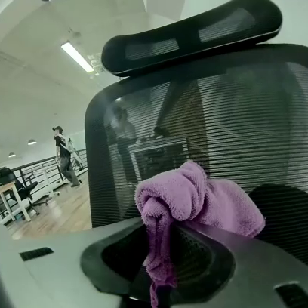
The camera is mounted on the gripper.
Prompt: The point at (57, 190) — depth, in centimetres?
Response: Around 290.1 cm.

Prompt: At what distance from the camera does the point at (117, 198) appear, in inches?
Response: 6.8 in from the camera.

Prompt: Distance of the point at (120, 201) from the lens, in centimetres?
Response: It's roughly 16.9 cm from the lens.

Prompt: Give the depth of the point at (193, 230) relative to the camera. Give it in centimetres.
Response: 6.8 cm from the camera.

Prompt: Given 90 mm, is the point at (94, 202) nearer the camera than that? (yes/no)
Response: No.

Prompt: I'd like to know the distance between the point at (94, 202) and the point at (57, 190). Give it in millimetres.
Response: Best guess: 4150 mm.

